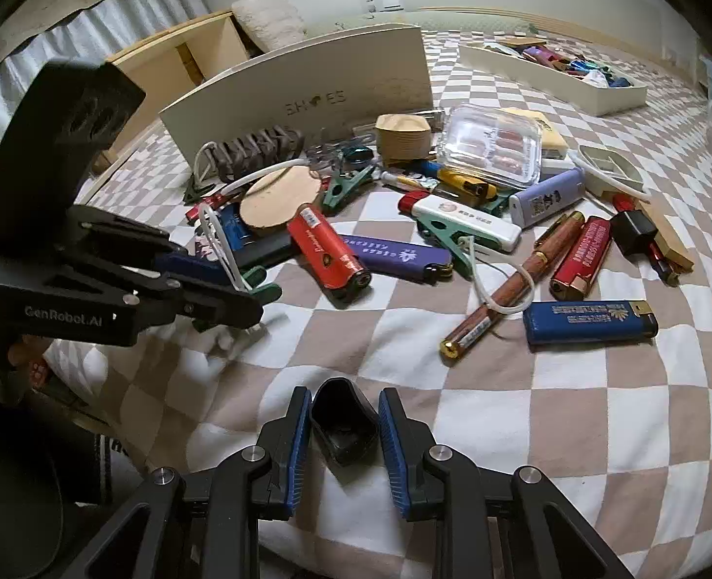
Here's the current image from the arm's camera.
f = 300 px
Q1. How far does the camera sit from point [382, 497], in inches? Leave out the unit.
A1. 3.7

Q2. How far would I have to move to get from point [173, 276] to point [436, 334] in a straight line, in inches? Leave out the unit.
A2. 4.9

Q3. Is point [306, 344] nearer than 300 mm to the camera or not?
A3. Yes.

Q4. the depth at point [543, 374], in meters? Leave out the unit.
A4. 0.109

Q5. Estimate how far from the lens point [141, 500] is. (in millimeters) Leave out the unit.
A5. 46

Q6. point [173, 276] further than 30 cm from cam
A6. No.

